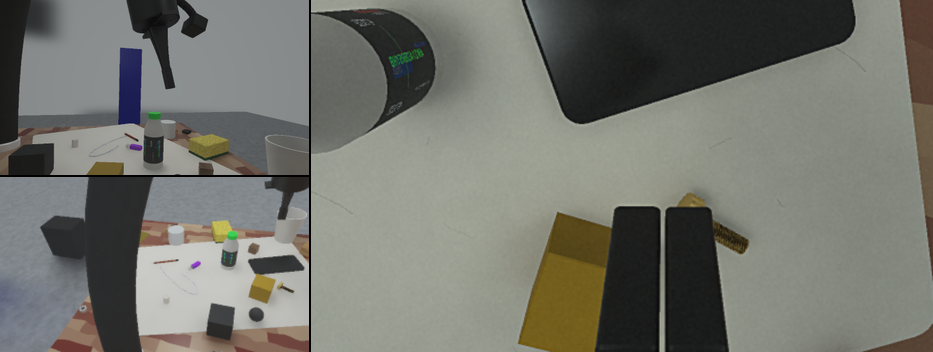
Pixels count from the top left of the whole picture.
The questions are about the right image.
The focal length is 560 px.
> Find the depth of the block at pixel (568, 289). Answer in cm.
27.1 centimetres
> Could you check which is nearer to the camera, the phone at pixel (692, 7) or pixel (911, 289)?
The phone at pixel (692, 7)
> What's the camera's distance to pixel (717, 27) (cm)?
27.7 centimetres
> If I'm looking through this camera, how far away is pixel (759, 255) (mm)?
326 millimetres
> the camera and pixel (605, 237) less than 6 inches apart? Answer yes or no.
No
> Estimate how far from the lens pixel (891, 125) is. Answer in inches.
11.9 inches
